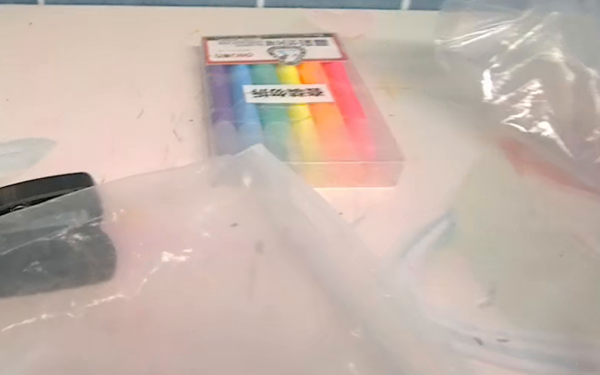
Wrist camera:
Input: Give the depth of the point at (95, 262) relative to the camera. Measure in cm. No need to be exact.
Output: 22
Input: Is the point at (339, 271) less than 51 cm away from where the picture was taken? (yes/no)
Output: yes
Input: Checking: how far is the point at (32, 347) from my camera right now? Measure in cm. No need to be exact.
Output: 19
